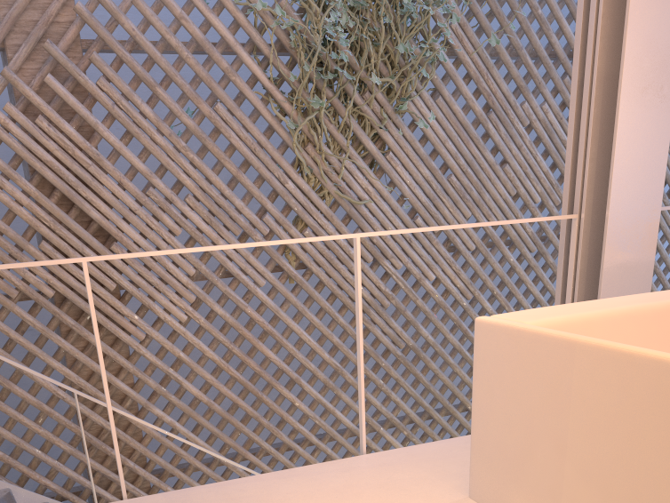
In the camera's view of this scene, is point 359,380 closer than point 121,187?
Yes

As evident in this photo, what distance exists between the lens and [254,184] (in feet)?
10.3

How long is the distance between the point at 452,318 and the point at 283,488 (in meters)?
2.21

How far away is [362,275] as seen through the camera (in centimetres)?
332

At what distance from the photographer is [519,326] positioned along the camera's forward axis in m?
1.25

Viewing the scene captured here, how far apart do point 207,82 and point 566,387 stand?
2.15m

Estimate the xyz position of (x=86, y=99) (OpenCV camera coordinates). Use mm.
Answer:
(-855, -485, 2822)

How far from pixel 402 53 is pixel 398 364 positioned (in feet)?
4.11

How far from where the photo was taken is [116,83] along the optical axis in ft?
9.23

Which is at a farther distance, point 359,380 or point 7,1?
point 7,1

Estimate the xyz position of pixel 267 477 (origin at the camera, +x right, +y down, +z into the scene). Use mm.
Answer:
(-147, 475, 1551)

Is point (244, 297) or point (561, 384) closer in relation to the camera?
point (561, 384)

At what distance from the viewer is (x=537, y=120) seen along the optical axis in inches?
147

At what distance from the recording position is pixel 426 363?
139 inches

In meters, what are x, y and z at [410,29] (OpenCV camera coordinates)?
(0.30, -0.82, 3.47)

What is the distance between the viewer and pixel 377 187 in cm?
335

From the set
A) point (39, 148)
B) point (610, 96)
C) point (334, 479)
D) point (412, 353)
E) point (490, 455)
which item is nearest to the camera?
point (490, 455)

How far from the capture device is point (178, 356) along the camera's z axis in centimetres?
292

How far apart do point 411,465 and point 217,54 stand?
1.88m

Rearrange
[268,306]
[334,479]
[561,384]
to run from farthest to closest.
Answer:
[268,306]
[334,479]
[561,384]

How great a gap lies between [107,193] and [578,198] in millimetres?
1642

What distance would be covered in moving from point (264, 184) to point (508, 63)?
1.54 metres

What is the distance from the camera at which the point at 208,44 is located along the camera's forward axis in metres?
2.97
